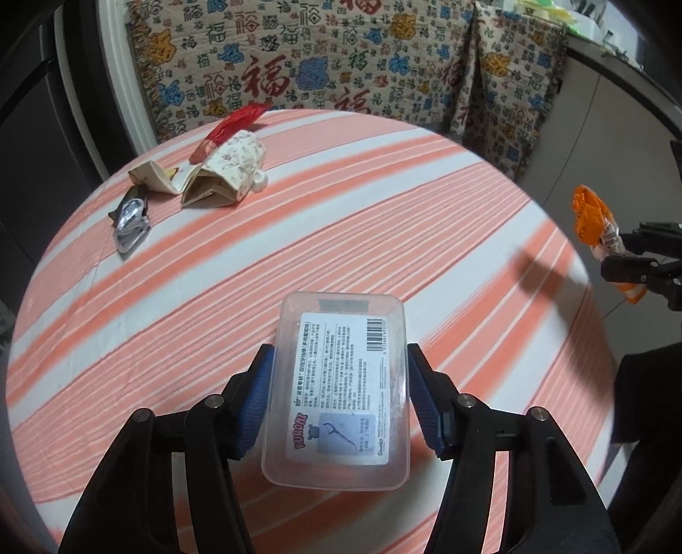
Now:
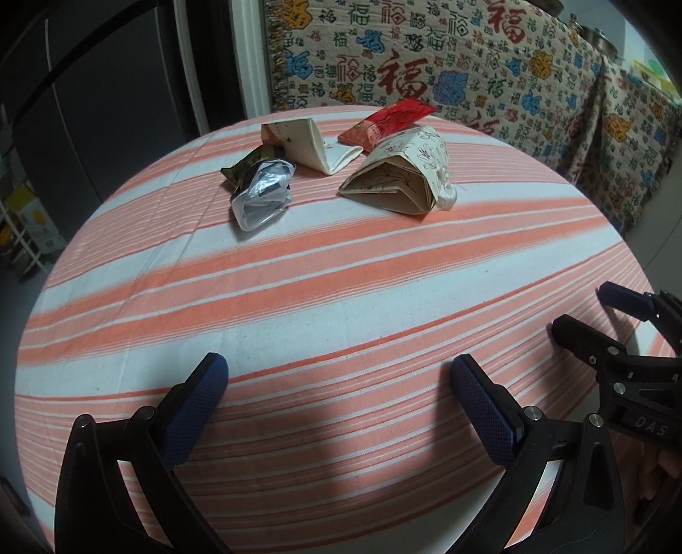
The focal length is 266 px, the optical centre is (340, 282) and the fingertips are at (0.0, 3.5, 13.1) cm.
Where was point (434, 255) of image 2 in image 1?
[242, 229]
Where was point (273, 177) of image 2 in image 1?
[130, 212]
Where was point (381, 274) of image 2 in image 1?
[205, 252]
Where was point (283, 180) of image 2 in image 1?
[137, 212]
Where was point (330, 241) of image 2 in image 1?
[176, 241]
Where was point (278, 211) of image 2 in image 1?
[142, 232]
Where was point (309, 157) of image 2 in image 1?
[161, 186]
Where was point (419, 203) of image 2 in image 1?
[229, 195]
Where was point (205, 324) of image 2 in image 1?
[110, 317]
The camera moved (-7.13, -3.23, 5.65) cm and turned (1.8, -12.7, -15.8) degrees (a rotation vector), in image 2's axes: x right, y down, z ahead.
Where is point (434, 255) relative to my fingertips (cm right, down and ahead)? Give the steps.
Same point in image 1: (242, 229)
Lens distortion: too large to triangulate
Estimated depth ~ 14.3 cm
Right of the camera ~ 5.3 cm
Down from the camera ~ -1.5 cm
Offset = (right, down, depth) - fingertips = (5.3, -1.5, 14.3) - (0.0, 3.5, 13.1) = (5.3, -5.0, 1.2) cm
Between the fingers? no
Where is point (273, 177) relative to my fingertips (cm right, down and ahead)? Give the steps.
Same point in image 1: (130, 212)
Lens distortion: too large to triangulate
Estimated depth ~ 13.4 cm
Right of the camera ~ -3.6 cm
Down from the camera ~ -5.8 cm
Offset = (right, down, depth) - fingertips = (-3.6, -5.8, 13.4) - (0.0, 3.5, 13.1) = (-3.6, -9.3, 0.3) cm
Between the fingers? no
